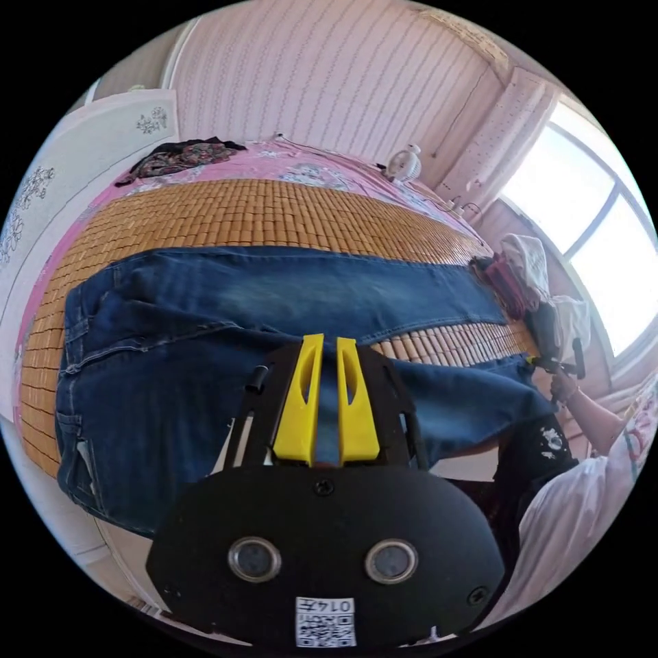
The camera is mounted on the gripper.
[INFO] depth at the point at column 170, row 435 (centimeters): 14.0
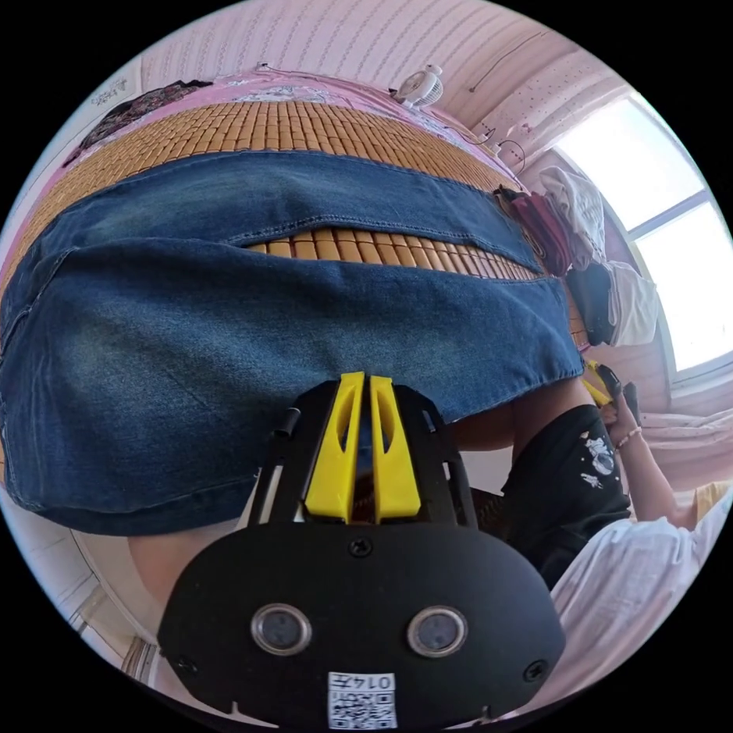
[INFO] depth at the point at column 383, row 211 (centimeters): 24.0
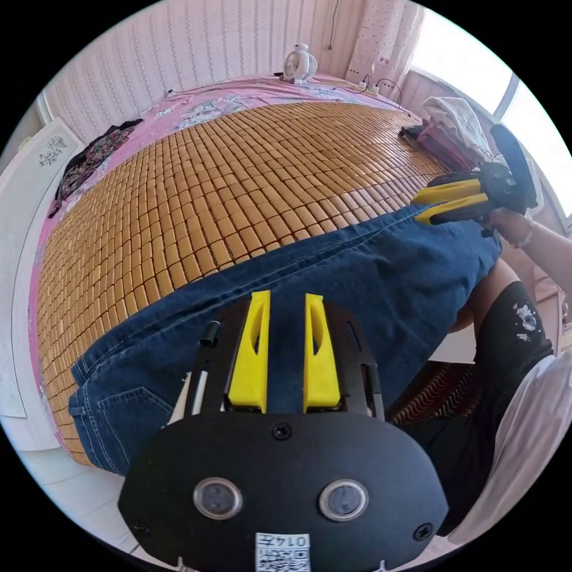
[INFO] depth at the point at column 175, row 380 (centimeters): 16.5
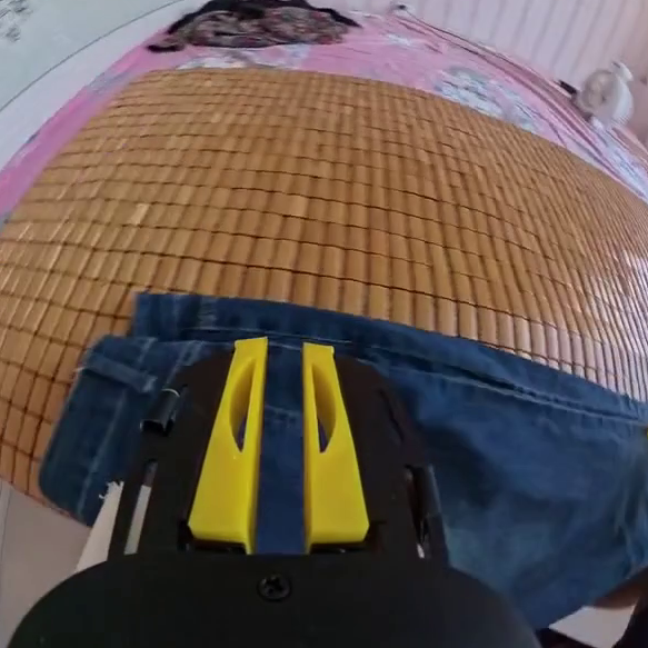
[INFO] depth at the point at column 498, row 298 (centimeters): 31.1
